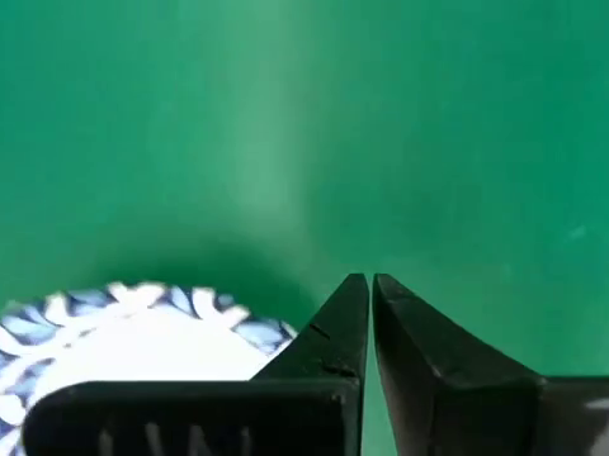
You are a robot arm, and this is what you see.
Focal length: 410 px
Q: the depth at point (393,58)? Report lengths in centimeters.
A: 21.0
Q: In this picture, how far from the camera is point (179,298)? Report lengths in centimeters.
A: 18.5
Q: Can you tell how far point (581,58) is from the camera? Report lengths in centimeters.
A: 20.3
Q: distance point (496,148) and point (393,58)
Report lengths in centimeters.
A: 7.1
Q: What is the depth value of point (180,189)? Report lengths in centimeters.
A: 22.1
